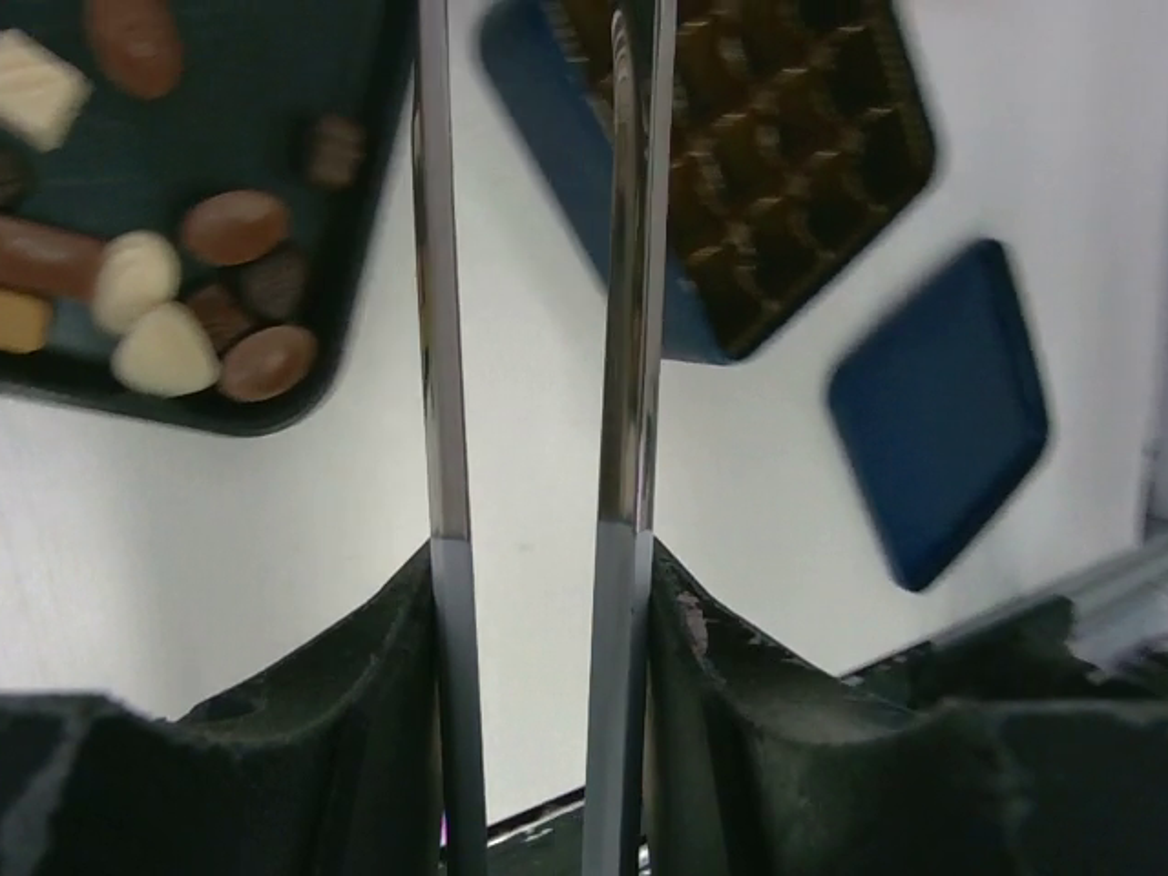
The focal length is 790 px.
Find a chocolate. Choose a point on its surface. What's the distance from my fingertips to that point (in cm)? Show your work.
Where the fingertips would meet: pixel (544, 540), depth ≈ 14.9 cm
Chocolate: pixel (134, 274), depth ≈ 27.1 cm
Ahead = object depth - fingertip depth = 27.1 - 14.9 = 12.2 cm
Right of the fingertips ≈ -14.4 cm
Down from the fingertips ≈ -7.6 cm
Straight-line distance = √(ahead² + right² + down²) = √(12.2² + (-14.4)² + (-7.6)²) = 20.3 cm
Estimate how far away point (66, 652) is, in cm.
29.4
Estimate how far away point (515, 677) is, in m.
0.397
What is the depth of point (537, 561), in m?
0.391
